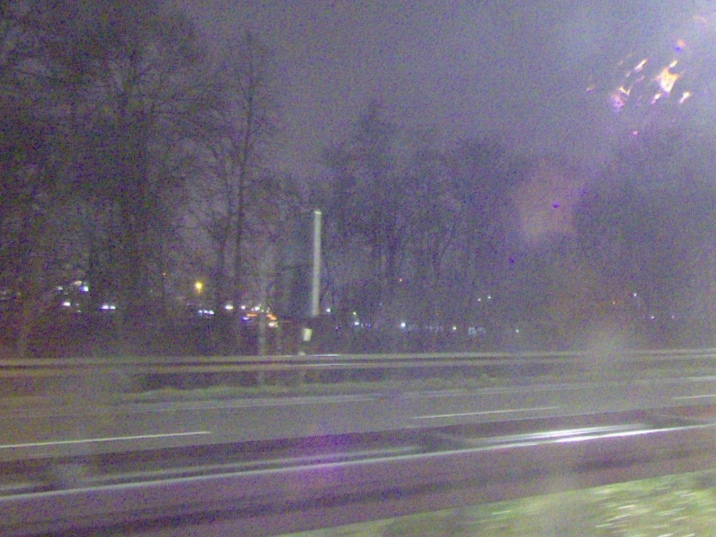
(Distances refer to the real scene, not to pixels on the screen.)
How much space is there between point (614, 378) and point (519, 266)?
909 cm

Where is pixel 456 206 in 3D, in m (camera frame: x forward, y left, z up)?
(40.19, -5.86, 3.58)

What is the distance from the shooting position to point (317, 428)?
8746mm

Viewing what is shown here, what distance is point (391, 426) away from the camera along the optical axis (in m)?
8.73

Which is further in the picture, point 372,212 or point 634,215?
point 634,215

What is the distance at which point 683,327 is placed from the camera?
2567 cm

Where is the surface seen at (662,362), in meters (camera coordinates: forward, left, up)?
(19.17, -9.07, -2.67)

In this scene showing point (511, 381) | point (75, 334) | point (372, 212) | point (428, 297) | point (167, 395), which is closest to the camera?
point (167, 395)

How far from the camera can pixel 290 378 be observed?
14.4 metres

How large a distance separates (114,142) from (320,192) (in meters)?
30.5

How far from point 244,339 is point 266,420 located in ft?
18.2

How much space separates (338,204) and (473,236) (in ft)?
30.1

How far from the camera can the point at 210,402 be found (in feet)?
42.1

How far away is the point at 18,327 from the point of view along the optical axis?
781 inches

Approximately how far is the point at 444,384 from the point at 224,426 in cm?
703

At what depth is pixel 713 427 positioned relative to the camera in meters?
4.12

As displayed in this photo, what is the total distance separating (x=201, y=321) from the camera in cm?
1712

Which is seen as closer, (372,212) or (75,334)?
(75,334)

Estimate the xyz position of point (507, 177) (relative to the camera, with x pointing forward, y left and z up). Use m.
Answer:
(45.09, -10.05, 5.86)

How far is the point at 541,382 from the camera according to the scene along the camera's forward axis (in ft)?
52.5

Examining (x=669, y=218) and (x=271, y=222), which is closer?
(x=271, y=222)

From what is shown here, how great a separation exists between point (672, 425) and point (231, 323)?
37.5ft

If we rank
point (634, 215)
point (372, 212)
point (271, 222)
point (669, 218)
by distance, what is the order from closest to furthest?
point (271, 222) → point (669, 218) → point (372, 212) → point (634, 215)
